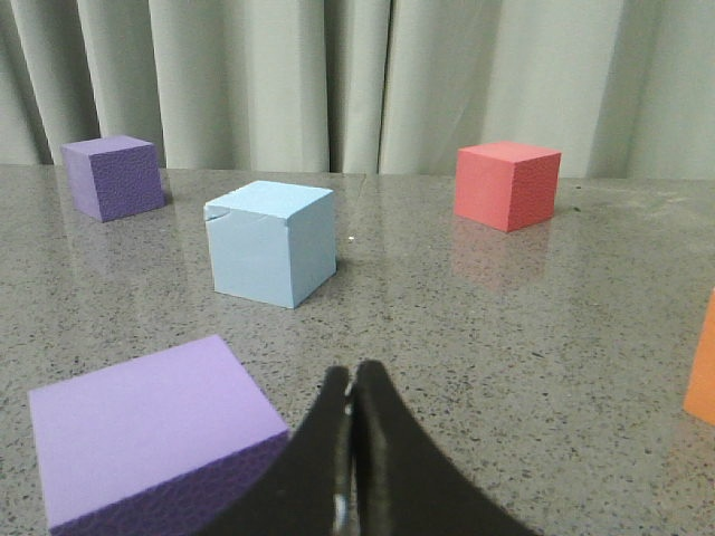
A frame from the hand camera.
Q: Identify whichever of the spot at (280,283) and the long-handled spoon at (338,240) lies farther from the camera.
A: This image doesn't seem to have a long-handled spoon in it.
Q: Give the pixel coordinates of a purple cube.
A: (151,430)
